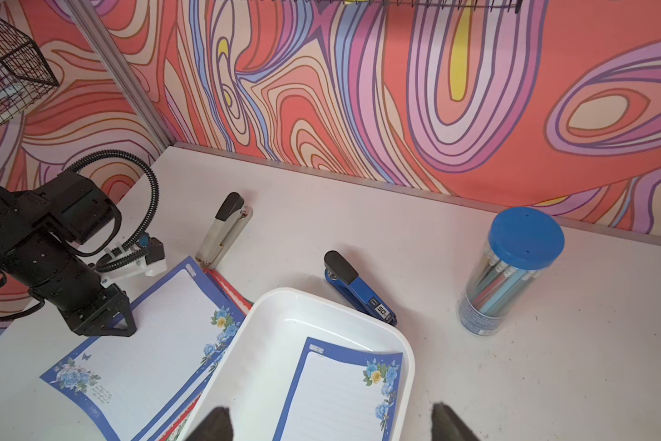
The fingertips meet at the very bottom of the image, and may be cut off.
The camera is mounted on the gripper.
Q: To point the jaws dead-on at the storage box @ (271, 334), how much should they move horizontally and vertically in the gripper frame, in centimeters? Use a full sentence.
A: To center the storage box @ (271, 334) on the tool axis, the gripper moves 10.7 centimeters left and 25.7 centimeters down.
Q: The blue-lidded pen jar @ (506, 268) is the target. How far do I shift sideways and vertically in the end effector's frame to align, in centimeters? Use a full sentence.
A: In the gripper's frame, pointing the fingers straight at the blue-lidded pen jar @ (506, 268) calls for a shift of 18.2 centimeters right and 7.5 centimeters down.
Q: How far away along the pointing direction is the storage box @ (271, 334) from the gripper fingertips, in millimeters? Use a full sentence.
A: The axial distance from the jaws to the storage box @ (271, 334) is 329 millimeters.
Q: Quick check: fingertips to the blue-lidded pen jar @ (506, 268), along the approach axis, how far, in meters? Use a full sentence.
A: The along-axis distance from the fingertips to the blue-lidded pen jar @ (506, 268) works out to 0.220 meters.
